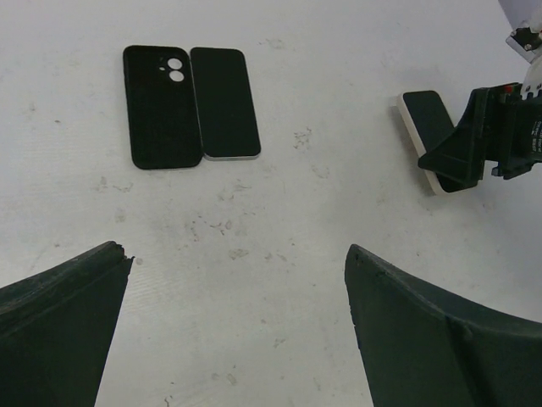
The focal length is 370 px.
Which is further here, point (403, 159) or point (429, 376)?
point (403, 159)

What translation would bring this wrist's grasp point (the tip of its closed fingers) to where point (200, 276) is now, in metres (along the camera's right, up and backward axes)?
(-0.056, -0.055, -0.218)

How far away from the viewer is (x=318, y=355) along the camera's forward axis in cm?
38.6

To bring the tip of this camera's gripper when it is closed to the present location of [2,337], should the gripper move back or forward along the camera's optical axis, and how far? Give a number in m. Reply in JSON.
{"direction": "back", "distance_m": 0.077}

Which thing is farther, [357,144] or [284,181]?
[357,144]

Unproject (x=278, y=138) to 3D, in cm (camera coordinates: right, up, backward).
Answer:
(0.8, 7.9, -45.2)

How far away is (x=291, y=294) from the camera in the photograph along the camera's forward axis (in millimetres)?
396

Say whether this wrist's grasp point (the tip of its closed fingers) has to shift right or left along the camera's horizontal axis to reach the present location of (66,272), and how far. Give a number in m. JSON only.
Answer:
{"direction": "left", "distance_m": 0.044}

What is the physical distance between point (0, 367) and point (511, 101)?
441 millimetres

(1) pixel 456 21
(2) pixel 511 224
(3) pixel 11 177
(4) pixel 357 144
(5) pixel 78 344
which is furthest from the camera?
(1) pixel 456 21

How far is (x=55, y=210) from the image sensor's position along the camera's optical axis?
0.34 m

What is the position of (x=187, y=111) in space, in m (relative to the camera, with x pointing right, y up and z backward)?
(-0.096, 0.105, -0.414)

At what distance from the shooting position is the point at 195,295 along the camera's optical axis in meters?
0.36

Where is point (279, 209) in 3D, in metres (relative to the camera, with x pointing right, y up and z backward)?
(0.009, -0.006, -0.423)

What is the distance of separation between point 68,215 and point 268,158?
0.740ft

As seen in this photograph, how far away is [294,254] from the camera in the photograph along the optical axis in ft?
1.35

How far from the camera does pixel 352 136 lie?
1.624 feet

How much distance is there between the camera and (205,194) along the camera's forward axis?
39.6 cm

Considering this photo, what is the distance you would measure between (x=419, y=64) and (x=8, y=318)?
0.64 metres

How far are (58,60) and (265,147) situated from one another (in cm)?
24.8

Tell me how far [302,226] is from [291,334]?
0.12 meters

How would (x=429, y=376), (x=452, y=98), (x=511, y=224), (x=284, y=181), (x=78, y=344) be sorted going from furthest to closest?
(x=452, y=98) → (x=511, y=224) → (x=284, y=181) → (x=78, y=344) → (x=429, y=376)

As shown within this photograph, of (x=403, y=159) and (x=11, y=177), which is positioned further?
(x=403, y=159)

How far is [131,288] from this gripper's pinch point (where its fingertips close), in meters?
0.23

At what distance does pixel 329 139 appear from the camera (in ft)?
1.57

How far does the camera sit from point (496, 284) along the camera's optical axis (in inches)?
19.83

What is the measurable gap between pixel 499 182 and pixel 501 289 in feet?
0.53
